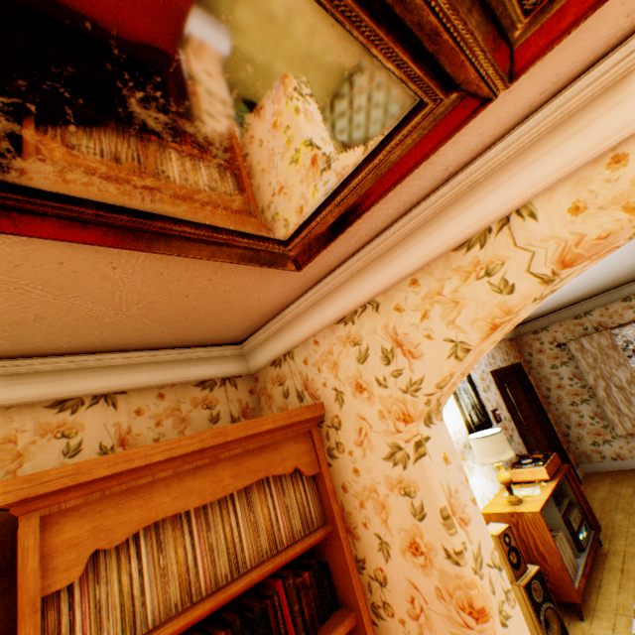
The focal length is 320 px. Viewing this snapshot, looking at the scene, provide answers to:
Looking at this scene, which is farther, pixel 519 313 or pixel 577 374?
pixel 577 374

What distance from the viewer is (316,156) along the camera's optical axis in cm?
98

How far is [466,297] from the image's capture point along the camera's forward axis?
1.37 meters

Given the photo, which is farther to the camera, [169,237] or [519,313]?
[519,313]

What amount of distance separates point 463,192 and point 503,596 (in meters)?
1.78

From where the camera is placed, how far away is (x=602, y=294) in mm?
6207

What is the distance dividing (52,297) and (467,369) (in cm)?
187

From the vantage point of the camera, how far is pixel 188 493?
134 centimetres

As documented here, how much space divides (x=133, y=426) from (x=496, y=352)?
21.0 ft

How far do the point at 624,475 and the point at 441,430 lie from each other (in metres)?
6.84

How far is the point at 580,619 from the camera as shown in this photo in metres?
3.05

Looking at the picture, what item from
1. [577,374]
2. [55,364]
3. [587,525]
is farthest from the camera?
[577,374]

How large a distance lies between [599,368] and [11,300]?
847cm

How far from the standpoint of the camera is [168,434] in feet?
6.72

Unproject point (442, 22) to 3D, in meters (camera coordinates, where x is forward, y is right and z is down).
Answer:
(0.68, 0.27, -0.63)

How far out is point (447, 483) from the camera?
4.98 ft

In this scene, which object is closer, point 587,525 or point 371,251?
point 371,251

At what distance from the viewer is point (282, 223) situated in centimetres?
125

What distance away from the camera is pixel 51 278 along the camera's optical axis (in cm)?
118

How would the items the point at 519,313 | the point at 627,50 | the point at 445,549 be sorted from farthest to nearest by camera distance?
the point at 445,549 > the point at 519,313 > the point at 627,50

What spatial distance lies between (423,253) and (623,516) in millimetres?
5863

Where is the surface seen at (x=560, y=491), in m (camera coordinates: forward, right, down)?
(4.30, 3.29, 2.36)

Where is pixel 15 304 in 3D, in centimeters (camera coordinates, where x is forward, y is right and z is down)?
(126, -120, -5)
